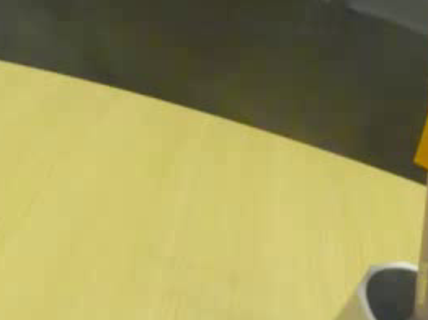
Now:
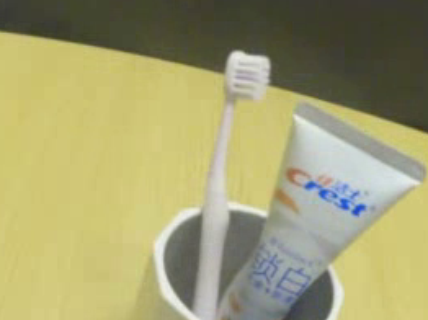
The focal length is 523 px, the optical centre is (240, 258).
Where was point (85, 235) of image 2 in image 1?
[236, 289]
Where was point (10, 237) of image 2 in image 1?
[167, 285]
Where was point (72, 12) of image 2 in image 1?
[196, 79]
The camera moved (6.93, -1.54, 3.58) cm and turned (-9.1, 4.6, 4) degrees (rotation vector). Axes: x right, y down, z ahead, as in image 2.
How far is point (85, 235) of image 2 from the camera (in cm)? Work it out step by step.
Same point in image 1: (236, 289)
Lens distortion: too large to triangulate
Estimated depth: about 33.6 cm
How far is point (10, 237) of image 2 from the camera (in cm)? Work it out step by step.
Same point in image 1: (167, 285)
Lens distortion: too large to triangulate
Estimated depth: about 31.4 cm
